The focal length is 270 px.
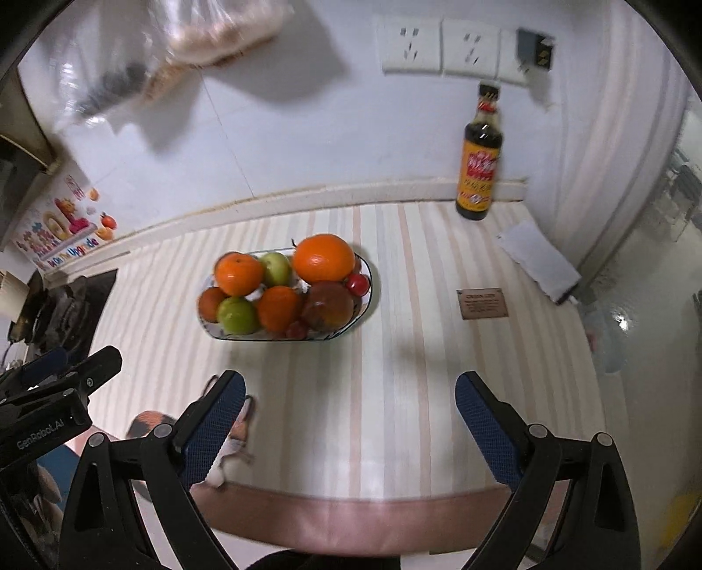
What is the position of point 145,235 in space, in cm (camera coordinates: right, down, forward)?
(-51.3, -15.8, 53.0)

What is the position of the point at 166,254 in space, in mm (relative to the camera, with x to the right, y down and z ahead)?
(-421, -102, 519)

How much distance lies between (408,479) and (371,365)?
152 millimetres

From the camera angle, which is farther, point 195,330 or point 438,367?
point 195,330

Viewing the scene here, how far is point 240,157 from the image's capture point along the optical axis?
0.407 meters

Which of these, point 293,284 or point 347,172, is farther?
point 347,172

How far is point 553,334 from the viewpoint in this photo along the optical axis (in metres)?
0.312

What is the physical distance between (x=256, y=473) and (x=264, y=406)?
0.304ft

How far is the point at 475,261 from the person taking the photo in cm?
39.5

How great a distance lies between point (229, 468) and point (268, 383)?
5.25 inches

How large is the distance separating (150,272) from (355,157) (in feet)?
1.658

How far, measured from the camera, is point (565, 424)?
243mm

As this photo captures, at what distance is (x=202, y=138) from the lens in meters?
0.360

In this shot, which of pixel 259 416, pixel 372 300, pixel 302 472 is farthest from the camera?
pixel 372 300

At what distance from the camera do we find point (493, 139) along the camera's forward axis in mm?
306

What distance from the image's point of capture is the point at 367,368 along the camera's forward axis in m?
0.334

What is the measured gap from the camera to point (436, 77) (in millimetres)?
283

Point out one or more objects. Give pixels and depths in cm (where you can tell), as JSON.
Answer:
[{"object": "wall sockets", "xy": [438, 46]}, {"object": "white folded cloth", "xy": [539, 258], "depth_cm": 36.2}, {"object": "dark sauce bottle", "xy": [479, 162], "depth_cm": 34.2}, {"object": "small brown card", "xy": [482, 303], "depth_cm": 35.7}]
